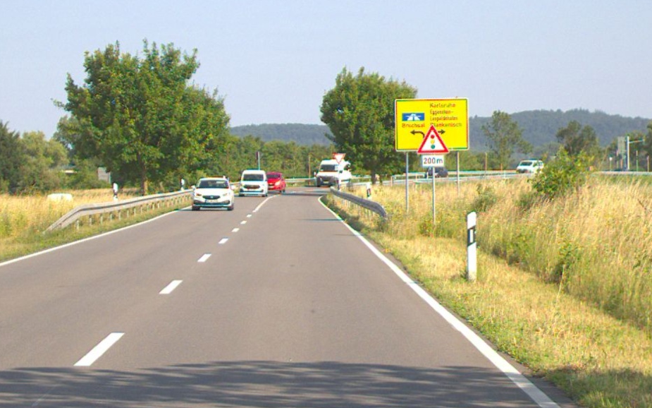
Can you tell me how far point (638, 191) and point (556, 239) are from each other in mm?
1927

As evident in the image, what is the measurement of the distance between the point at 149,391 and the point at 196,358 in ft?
10.0

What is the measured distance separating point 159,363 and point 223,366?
530mm

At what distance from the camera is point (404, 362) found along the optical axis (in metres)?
19.9

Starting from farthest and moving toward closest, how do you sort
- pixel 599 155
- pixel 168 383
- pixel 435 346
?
pixel 599 155 → pixel 435 346 → pixel 168 383

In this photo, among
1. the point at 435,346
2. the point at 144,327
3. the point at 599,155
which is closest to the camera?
the point at 435,346

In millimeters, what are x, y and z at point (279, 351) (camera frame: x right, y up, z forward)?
(-405, -1281, 21160)

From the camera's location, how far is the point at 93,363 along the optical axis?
19.4 metres

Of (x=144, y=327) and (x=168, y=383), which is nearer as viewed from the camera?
(x=168, y=383)

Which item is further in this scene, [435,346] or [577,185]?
[577,185]

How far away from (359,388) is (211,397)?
1296mm

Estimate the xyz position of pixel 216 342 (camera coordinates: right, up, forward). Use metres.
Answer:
(-1.00, -1.26, 22.09)

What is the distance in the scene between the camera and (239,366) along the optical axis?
19.4 metres

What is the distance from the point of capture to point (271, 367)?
1933 centimetres

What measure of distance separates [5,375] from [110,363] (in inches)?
45.7

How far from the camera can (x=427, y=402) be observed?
16.6 m

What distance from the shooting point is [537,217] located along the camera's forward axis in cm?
5193

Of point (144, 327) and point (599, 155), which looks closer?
point (144, 327)

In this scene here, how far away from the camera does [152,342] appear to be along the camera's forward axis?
22222mm

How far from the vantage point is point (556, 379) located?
18.2 metres

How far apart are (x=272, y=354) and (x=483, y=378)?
265cm

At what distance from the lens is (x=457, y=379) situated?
59.9ft

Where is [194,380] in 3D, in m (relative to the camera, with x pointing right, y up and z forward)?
(-0.98, -1.30, 18.01)
